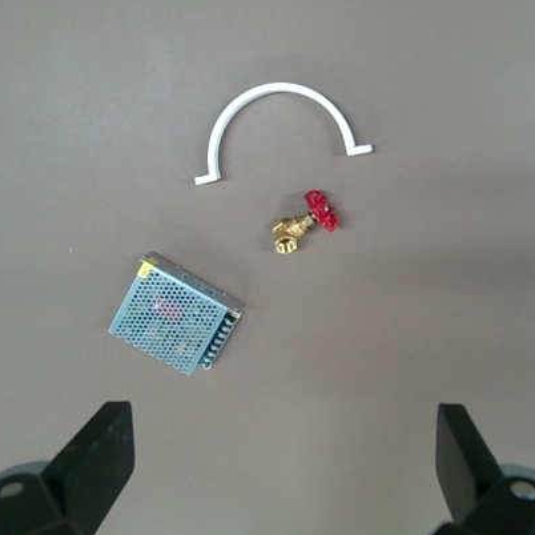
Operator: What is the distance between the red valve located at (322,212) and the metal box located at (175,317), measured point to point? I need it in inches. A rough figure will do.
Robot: 8 in
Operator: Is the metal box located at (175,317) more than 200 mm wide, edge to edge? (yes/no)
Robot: no
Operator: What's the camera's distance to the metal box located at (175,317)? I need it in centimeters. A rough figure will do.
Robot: 60 cm
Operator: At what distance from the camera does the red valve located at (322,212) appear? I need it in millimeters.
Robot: 556 mm
